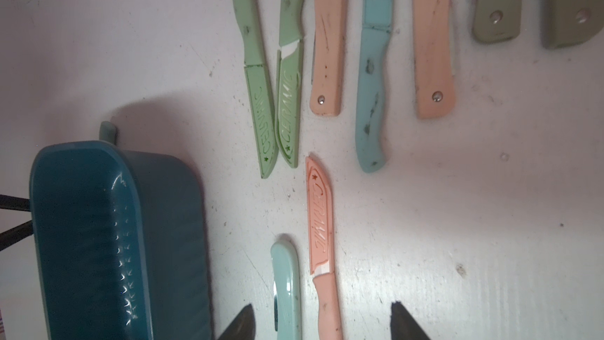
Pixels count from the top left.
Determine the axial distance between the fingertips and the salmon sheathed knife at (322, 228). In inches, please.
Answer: About 3.5 inches
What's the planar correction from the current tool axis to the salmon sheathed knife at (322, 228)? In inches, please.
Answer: 0.2 inches left, then 0.9 inches down
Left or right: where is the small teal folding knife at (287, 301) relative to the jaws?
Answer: Left
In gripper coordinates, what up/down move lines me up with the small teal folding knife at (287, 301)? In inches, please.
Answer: 3.3 inches down
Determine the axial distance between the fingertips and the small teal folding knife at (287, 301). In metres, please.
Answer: About 0.073 metres
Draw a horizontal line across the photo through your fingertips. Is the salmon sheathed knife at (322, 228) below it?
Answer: No
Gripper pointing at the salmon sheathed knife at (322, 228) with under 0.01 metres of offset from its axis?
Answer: No
